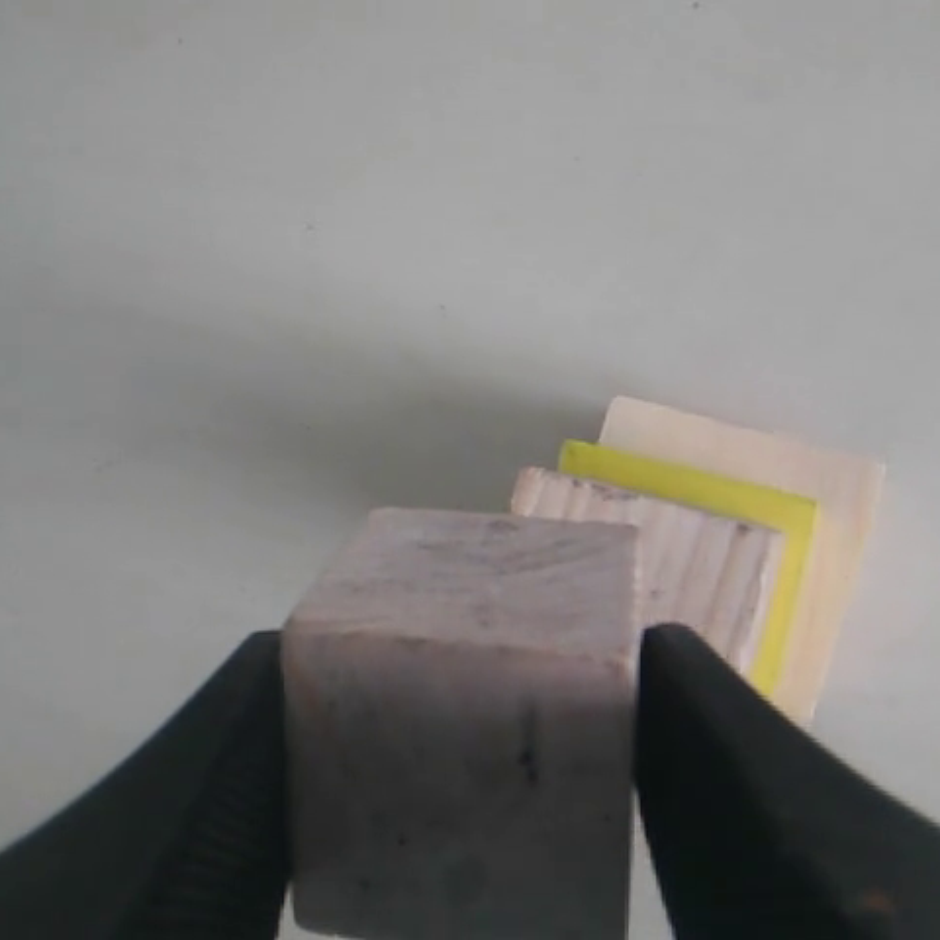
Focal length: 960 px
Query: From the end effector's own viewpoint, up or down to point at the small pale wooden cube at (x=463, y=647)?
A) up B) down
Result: A)
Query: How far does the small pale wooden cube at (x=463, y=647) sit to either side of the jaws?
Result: 1 millimeter to the left
